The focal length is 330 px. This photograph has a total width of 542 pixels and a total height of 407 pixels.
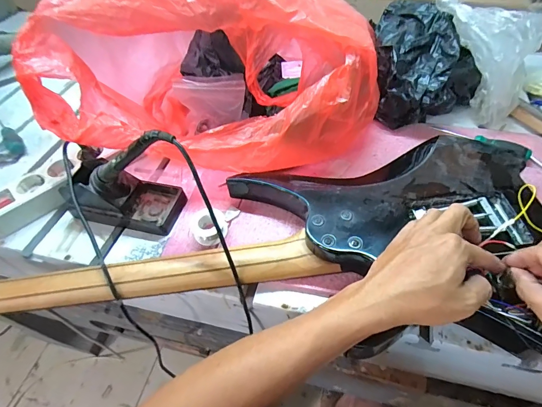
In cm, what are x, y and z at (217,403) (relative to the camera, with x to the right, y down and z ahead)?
(-4.1, 15.7, 26.8)

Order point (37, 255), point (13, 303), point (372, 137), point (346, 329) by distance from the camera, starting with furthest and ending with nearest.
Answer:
point (372, 137) > point (37, 255) > point (13, 303) > point (346, 329)

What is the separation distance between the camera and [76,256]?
467mm

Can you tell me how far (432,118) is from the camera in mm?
574

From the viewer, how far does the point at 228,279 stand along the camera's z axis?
1.284 feet

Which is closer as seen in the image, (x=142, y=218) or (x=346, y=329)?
(x=346, y=329)

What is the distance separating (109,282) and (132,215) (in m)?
0.12

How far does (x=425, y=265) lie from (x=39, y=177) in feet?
1.72

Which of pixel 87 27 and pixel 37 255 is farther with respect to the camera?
pixel 37 255

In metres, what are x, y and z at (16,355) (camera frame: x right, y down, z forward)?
(-0.781, 0.468, 1.094)

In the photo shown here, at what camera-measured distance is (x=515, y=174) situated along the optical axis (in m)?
0.40

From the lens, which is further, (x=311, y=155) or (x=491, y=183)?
(x=311, y=155)

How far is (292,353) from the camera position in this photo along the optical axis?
10.71 inches

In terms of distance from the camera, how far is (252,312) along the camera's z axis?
42.0 cm

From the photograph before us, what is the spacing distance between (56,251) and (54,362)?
0.87 m

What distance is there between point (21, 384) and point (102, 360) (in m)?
0.21

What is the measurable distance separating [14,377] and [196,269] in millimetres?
1054

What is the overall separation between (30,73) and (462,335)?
1.911ft

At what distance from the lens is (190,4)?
0.41 meters

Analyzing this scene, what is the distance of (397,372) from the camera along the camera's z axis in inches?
17.88

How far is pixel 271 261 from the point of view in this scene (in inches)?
15.48

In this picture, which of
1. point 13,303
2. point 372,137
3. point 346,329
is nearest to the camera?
point 346,329

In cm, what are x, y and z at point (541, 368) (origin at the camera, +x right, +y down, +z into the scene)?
(28.2, 17.2, 32.9)
